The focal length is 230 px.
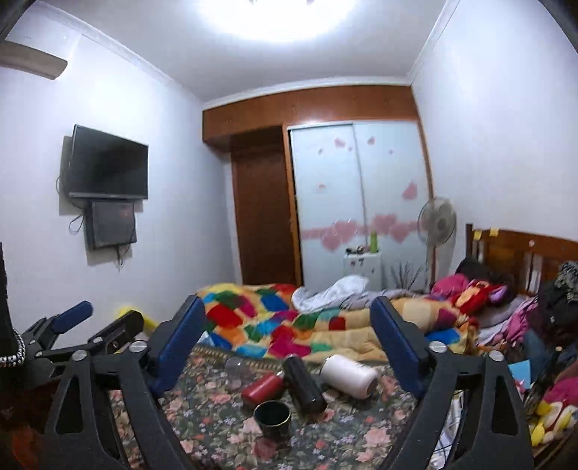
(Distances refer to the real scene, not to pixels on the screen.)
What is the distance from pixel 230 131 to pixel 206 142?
368 mm

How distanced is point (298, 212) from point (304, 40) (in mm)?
1781

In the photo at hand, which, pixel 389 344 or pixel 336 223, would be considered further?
pixel 336 223

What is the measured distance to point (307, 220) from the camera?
249.1 centimetres

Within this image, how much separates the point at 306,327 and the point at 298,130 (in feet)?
6.980

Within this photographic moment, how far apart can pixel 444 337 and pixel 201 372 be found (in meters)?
0.903

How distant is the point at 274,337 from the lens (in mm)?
991

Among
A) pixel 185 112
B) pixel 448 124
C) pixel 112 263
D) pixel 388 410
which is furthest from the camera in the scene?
pixel 185 112

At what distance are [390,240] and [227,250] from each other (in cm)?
212.2

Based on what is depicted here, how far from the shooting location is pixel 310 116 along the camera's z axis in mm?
2344

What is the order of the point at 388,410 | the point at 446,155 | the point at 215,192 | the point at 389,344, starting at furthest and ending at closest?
the point at 215,192 → the point at 446,155 → the point at 388,410 → the point at 389,344

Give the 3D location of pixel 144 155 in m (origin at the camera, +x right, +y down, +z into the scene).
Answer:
(-1.138, -0.636, 1.494)

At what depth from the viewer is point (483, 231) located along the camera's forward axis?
3.897ft

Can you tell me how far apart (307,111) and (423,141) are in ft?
4.472

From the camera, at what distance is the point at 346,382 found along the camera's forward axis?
0.458 m

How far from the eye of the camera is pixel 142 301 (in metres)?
1.471

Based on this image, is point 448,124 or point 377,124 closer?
point 448,124

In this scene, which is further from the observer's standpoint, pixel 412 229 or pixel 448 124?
pixel 412 229

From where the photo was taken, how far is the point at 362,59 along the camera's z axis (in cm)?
177.7

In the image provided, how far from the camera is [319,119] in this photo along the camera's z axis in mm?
2330

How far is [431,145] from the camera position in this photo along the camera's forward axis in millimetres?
1995

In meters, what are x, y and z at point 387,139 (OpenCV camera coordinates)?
(1.092, -1.050, 2.237)

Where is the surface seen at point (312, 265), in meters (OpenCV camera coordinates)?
(0.260, 0.328, 2.514)
